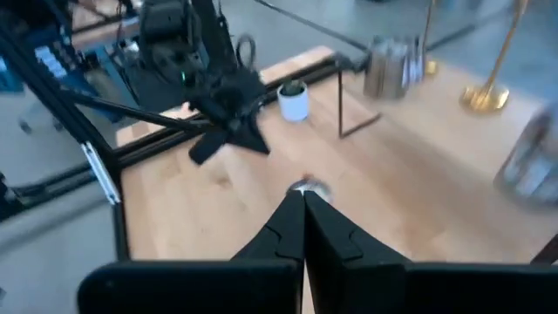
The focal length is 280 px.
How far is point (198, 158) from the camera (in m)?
0.40
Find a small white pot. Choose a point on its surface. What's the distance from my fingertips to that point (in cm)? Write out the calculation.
Where the fingertips would meet: at (305, 203), depth: about 10.9 cm
Small white pot: at (293, 104), depth: about 70.6 cm
Forward = object depth - fingertip depth = 70.6 - 10.9 = 59.7 cm
Right of the fingertips: about 2.8 cm
Down from the fingertips: about -14.6 cm
Distance = sqrt(forward^2 + right^2 + down^2) = sqrt(59.7^2 + 2.8^2 + (-14.6)^2) = 61.5 cm
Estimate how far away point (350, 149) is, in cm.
64.2
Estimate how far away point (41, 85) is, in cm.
54.4
